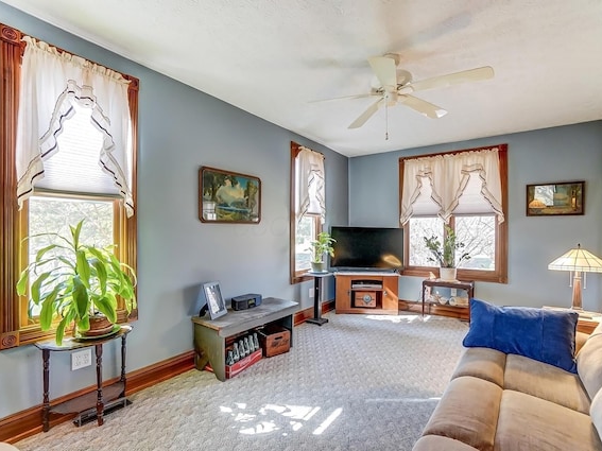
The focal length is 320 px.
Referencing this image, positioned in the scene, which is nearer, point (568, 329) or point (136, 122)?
point (568, 329)

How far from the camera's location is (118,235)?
2514 mm

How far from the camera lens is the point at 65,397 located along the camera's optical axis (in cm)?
217

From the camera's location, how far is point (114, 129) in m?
2.40

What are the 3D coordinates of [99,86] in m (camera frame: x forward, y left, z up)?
(2.33, 1.49, 1.02)

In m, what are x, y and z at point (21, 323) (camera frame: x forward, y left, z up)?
(2.00, 1.77, -0.62)

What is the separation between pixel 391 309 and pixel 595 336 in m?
2.96

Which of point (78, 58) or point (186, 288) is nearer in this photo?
point (78, 58)

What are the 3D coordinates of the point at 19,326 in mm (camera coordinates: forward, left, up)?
(1981, 1763, -632)

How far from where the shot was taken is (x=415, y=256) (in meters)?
5.18

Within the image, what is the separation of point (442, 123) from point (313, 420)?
359 cm

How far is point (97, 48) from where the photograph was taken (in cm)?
235

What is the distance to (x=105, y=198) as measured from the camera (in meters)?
2.42

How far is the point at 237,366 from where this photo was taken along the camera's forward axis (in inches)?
112

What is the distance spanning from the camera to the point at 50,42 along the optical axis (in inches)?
82.9

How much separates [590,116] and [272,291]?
14.0ft

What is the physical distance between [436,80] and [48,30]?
2.64 meters

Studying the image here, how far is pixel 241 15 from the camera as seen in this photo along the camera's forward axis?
2.01 m

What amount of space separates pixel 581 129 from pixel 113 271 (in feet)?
17.3

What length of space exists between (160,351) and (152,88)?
7.44 feet

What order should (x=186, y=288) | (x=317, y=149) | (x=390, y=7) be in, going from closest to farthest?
(x=390, y=7) → (x=186, y=288) → (x=317, y=149)

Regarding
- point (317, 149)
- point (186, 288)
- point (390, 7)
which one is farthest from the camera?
point (317, 149)

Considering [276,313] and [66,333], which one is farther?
[276,313]
